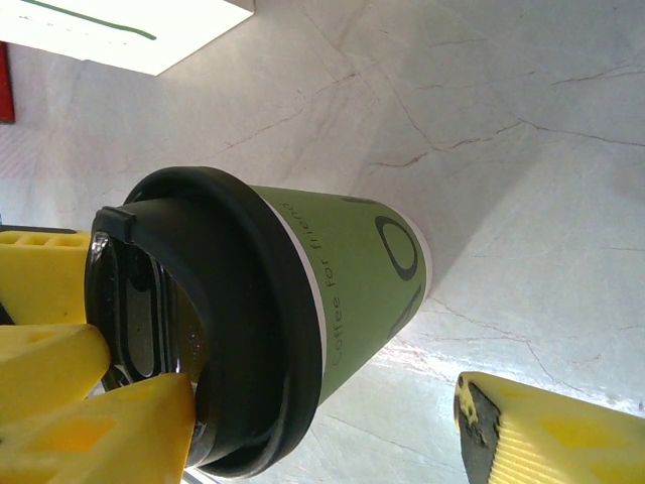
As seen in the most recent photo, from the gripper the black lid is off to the left.
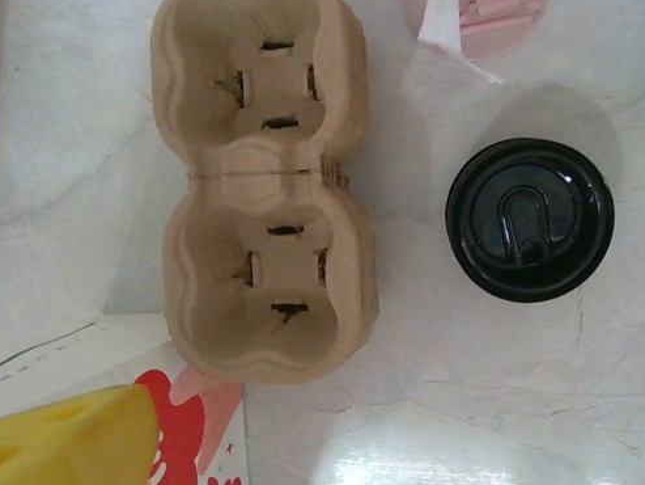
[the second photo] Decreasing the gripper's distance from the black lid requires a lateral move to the right.
